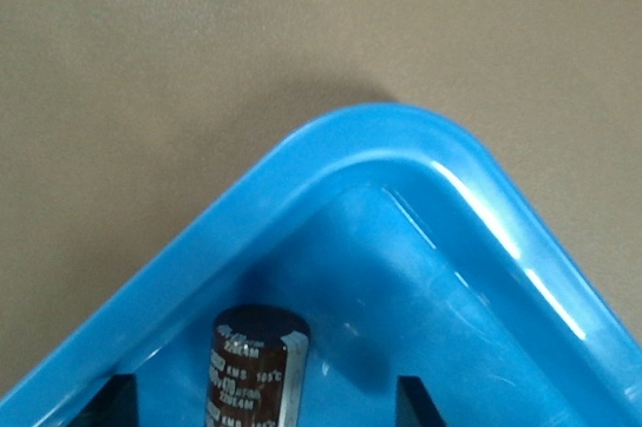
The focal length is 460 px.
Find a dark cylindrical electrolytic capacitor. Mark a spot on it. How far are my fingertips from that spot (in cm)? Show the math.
Where the fingertips would meet: at (266, 402), depth ~ 16.4 cm
Dark cylindrical electrolytic capacitor: at (261, 342), depth ~ 12.8 cm
Ahead = object depth - fingertip depth = 12.8 - 16.4 = -3.6 cm
Right of the fingertips ~ 0.1 cm
Down from the fingertips ~ -3.1 cm
Total distance = sqrt(ahead**2 + right**2 + down**2) = sqrt((-3.6)**2 + 0.1**2 + (-3.1)**2) = 4.8 cm
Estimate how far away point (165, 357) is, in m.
0.16
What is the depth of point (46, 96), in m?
0.14
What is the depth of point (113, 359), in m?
0.13
